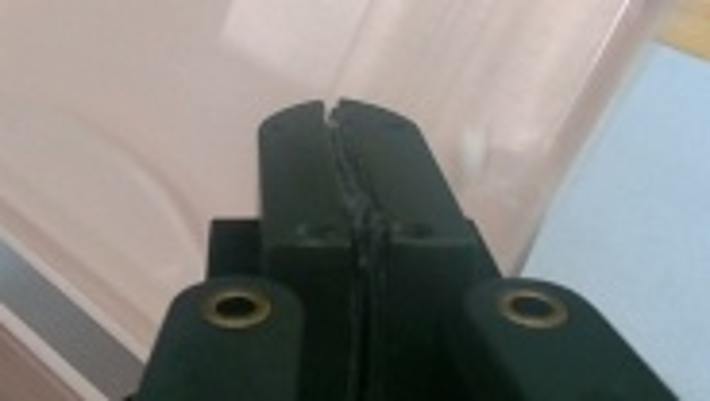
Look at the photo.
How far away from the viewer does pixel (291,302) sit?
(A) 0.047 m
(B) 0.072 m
B

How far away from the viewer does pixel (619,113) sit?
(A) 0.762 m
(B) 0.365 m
B

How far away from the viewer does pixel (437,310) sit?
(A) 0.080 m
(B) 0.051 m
A

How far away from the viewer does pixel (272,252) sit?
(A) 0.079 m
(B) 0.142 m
A

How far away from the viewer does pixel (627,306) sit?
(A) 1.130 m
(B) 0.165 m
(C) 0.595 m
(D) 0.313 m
D

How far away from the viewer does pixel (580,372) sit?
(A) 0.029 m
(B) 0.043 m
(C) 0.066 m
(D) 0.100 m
C

